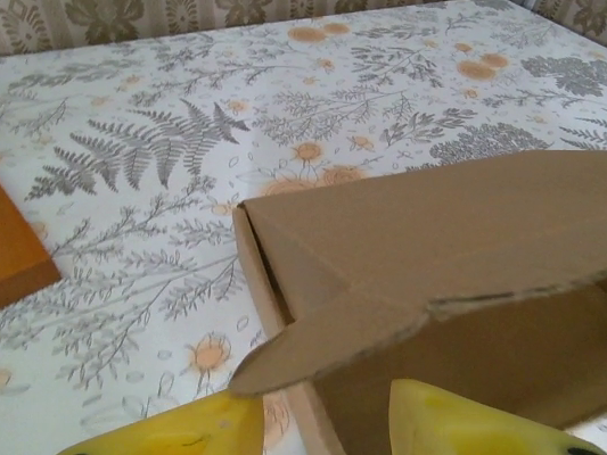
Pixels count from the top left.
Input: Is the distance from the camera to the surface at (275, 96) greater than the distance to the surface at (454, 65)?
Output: no
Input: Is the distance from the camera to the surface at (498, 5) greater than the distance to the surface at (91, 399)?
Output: yes
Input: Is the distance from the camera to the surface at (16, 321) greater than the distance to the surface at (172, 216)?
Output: no
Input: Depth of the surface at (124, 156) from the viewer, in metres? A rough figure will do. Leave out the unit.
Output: 0.31
